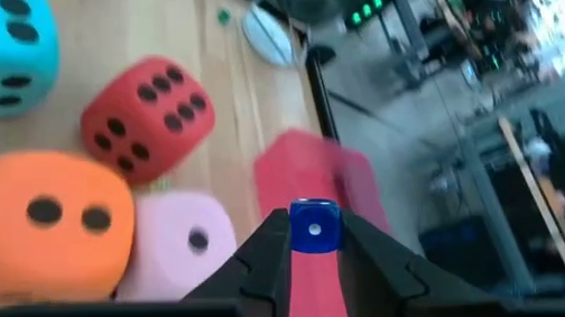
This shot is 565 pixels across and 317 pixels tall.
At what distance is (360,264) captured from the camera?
8.0 centimetres

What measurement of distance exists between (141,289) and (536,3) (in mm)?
4321

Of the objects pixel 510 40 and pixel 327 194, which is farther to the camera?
pixel 510 40

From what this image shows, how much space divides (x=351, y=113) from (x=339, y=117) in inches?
8.57

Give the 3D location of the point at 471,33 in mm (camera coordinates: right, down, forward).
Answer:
(1664, -1106, 3201)

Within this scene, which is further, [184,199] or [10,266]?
[184,199]

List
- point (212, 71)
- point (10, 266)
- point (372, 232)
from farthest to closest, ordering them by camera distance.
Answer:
1. point (212, 71)
2. point (10, 266)
3. point (372, 232)

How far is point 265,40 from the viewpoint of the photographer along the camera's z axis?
0.582m

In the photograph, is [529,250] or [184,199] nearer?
[184,199]

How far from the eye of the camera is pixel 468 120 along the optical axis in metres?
4.149

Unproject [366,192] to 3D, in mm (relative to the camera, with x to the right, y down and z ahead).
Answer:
(125, 50, 547)

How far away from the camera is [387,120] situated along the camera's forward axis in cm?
326.8

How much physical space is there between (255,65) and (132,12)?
190 mm

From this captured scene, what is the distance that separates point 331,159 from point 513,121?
299.1 cm

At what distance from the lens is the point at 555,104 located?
308.3 centimetres

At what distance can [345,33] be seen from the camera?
342.8 cm

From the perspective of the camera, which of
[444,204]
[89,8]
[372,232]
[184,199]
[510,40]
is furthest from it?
[510,40]

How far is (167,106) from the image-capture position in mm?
286

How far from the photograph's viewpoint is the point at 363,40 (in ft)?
12.083

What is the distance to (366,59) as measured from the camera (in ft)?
11.502

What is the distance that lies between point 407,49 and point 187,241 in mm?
3365

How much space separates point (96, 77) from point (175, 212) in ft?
0.586

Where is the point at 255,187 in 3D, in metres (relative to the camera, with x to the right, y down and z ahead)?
(-0.033, 0.035, 0.441)
